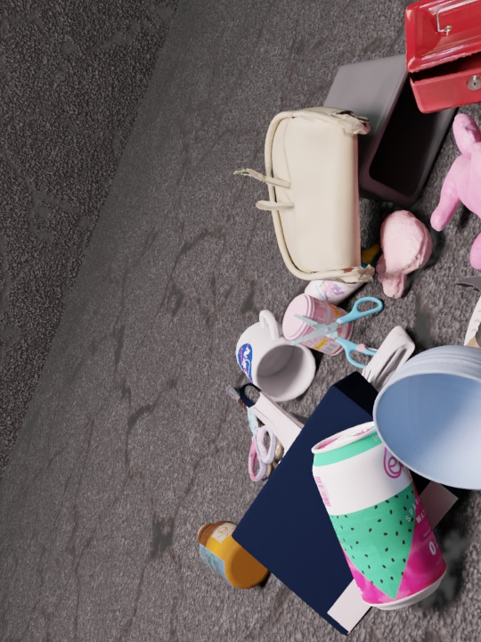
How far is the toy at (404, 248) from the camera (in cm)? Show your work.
Opposite edges: (407, 210), (394, 298)
Physical span across the line of sight ≈ 11.2 cm
Span in the image = √((407 − 394)² + (298 − 210)²) = 89 px
Focal length ≈ 820 px
Distance = focal length × physical span / span in the image = 820 × 11.2 / 89 = 103.2 cm
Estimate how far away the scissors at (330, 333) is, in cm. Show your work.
Opposite edges: (294, 313), (377, 313)
Physical span across the line of sight ≈ 10.7 cm
Span in the image = 377 − 294 = 83 px
Distance = focal length × physical span / span in the image = 820 × 10.7 / 83 = 105.7 cm
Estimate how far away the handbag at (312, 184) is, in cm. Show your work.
Opposite edges: (305, 108), (305, 279)
Physical span across the line of sight ≈ 21.7 cm
Span in the image = 279 − 108 = 171 px
Distance = focal length × physical span / span in the image = 820 × 21.7 / 171 = 104.1 cm
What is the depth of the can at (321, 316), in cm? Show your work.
Opposite edges: (285, 310), (350, 336)
Physical span across the line of sight ≈ 9.5 cm
Span in the image = √((350 − 285)² + (336 − 310)²) = 70 px
Distance = focal length × physical span / span in the image = 820 × 9.5 / 70 = 111.3 cm
